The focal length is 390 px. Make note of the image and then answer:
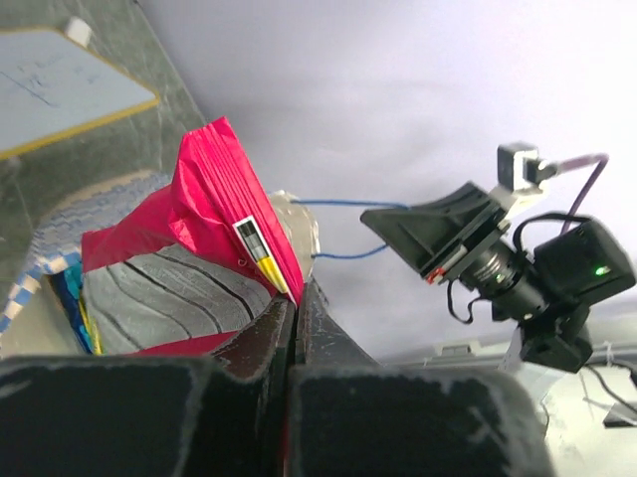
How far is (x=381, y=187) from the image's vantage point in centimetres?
77.9

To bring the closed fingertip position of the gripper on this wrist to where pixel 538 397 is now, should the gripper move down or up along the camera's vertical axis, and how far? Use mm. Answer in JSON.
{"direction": "down", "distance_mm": 174}

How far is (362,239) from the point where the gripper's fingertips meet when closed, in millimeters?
708

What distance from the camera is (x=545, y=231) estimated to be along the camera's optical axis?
69.4 centimetres

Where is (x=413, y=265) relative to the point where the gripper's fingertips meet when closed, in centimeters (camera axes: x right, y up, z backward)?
(9.4, -0.6, -23.7)

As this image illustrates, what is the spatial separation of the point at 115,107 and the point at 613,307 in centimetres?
90.0

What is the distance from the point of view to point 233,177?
0.458 feet

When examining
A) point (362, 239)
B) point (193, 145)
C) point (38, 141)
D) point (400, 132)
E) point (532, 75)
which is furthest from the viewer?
point (362, 239)

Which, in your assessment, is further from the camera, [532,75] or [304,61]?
[304,61]

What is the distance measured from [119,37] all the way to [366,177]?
1.709 ft

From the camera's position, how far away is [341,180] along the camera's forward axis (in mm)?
804

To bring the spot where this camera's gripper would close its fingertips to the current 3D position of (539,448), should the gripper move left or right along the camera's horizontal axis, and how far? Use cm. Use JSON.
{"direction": "right", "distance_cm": 1.7}

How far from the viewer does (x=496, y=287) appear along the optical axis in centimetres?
39.2

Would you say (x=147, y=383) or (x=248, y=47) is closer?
(x=147, y=383)

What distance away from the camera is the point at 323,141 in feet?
2.555

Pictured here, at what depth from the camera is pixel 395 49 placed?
0.650 meters

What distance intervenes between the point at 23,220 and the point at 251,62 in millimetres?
486

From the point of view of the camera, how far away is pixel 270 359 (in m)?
0.074

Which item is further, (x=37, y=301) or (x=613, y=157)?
(x=613, y=157)

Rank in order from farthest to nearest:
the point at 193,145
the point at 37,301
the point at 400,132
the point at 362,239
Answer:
the point at 362,239 > the point at 400,132 > the point at 37,301 > the point at 193,145

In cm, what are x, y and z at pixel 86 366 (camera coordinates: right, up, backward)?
(-2.0, -1.1, -3.4)

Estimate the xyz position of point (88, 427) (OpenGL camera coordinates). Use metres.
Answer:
(-0.018, -0.015, -0.030)

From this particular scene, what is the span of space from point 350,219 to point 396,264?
0.140 m

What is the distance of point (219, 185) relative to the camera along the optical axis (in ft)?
0.455

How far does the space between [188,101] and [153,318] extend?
0.696 meters

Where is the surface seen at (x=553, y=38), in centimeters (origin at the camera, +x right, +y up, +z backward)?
(34.5, 29.7, -56.3)

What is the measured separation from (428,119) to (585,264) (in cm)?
41.2
